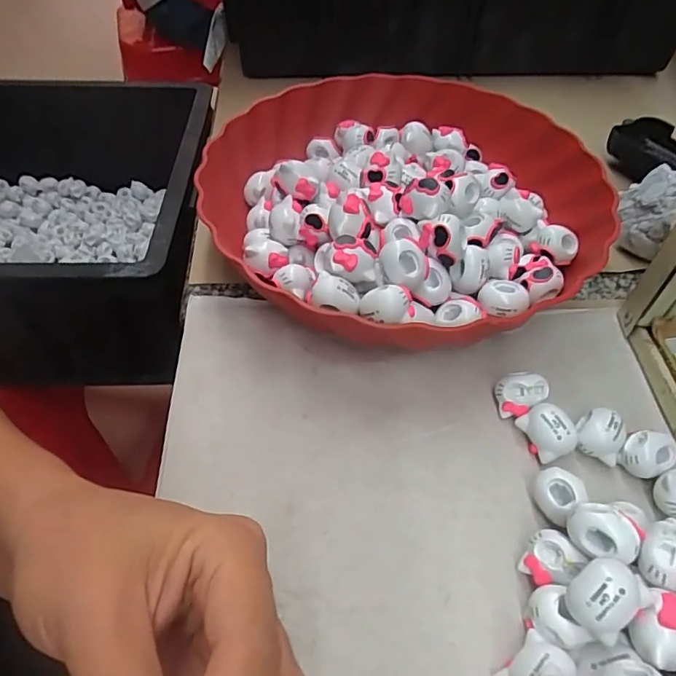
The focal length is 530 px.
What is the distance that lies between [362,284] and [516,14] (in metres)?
0.35

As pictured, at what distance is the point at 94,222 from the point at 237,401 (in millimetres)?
557

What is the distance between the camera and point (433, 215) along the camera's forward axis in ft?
0.89

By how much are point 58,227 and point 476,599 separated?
69.5 centimetres

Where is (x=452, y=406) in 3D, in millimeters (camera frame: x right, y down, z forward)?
(61, 36, 278)

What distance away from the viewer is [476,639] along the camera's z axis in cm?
20.9

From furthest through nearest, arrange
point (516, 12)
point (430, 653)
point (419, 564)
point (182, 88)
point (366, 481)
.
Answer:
point (182, 88), point (516, 12), point (366, 481), point (419, 564), point (430, 653)

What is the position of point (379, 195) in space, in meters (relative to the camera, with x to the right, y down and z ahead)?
(0.023, -0.079, 0.292)

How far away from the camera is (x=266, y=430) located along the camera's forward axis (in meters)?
0.27

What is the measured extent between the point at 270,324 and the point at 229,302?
3.0 cm

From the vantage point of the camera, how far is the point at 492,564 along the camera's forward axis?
8.96 inches

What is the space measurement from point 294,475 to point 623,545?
13.9 centimetres

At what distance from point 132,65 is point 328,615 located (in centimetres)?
120.5

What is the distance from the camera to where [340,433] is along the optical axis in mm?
267

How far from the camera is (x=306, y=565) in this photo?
8.91 inches

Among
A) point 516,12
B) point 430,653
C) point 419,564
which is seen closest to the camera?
point 430,653

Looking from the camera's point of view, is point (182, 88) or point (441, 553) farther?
point (182, 88)

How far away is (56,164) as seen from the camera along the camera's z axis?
73.1cm

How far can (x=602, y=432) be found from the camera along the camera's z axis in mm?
248

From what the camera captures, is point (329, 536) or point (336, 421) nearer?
point (329, 536)

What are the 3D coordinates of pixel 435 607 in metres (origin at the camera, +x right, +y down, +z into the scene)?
(0.040, 0.111, 0.216)

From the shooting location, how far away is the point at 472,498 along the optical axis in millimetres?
246

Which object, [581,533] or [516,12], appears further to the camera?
[516,12]
